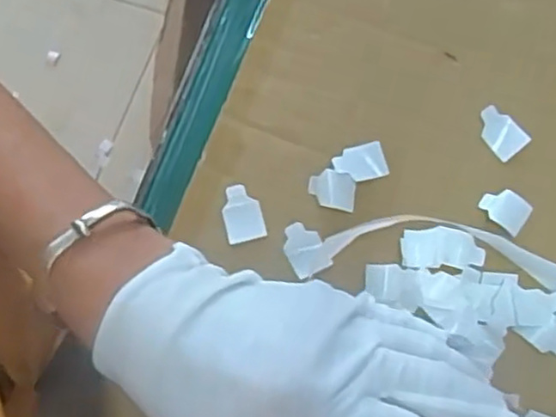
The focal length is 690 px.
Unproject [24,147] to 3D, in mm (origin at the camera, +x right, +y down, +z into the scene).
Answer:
(-109, -26, 320)

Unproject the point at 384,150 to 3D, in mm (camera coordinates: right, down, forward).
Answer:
(53, -29, 339)

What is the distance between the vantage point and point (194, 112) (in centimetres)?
35.6

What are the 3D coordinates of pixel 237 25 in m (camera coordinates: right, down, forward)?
(-0.020, -0.093, 0.361)

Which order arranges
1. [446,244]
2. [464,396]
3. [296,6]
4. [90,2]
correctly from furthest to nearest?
1. [90,2]
2. [296,6]
3. [446,244]
4. [464,396]

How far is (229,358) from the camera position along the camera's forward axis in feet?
0.80

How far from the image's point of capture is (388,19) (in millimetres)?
352

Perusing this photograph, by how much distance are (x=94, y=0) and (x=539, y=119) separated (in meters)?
1.10

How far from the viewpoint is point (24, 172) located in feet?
1.02

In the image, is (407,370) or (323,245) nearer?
(407,370)

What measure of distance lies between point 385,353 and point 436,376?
21 mm

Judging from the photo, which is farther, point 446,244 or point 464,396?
point 446,244

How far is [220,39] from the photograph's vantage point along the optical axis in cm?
35.9

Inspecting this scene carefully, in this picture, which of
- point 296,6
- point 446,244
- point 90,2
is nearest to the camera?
point 446,244

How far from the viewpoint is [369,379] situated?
0.24 m

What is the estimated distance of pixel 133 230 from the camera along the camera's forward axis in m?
0.31

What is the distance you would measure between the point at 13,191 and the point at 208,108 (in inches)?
3.96

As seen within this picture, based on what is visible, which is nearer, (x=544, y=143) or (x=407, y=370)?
(x=407, y=370)

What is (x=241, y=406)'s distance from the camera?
0.792ft

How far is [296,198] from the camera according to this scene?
1.100 feet

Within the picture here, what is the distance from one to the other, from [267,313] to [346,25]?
0.17 m

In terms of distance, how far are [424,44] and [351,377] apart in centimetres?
18.5

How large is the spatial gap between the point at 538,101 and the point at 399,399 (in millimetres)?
174
